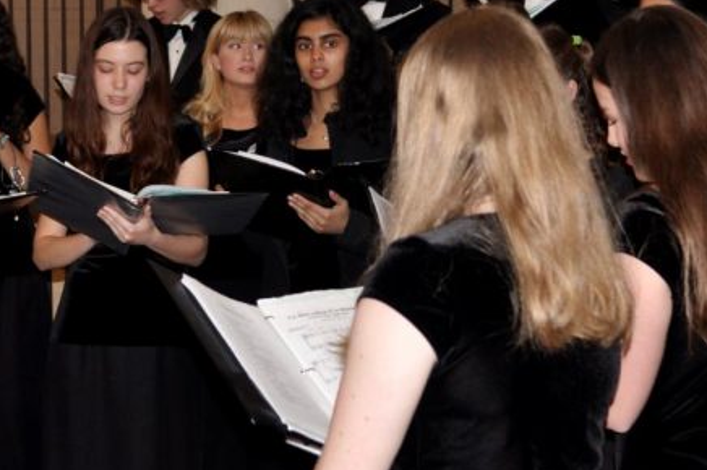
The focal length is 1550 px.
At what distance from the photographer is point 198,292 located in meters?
2.31

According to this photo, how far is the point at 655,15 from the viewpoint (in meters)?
2.43

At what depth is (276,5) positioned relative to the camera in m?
7.11

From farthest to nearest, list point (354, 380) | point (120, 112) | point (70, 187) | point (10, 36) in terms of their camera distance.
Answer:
point (10, 36) → point (120, 112) → point (70, 187) → point (354, 380)

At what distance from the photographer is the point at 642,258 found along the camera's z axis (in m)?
2.33

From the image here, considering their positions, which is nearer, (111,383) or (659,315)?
(659,315)

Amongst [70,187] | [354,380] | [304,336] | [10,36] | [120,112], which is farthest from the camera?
[10,36]

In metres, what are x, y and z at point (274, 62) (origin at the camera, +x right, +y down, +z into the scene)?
(-0.23, -0.51, 4.55)

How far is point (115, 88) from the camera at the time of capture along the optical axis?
3857mm

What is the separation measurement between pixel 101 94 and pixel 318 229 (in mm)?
659

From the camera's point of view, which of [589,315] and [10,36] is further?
[10,36]

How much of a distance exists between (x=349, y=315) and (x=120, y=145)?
167cm

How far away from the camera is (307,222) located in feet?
13.3

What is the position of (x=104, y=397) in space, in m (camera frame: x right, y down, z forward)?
(-0.60, 0.40, 3.76)

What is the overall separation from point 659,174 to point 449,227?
561 mm

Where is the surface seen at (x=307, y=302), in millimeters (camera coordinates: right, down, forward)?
(-71, 103, 2387)

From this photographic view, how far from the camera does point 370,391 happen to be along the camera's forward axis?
1.87 m

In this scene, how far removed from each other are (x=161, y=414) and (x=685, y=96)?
182cm

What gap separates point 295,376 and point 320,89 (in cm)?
234

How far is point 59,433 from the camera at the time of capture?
3794 mm

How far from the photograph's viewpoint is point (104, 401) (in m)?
3.76

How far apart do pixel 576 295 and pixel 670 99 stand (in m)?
0.55

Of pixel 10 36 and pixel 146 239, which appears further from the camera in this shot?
pixel 10 36
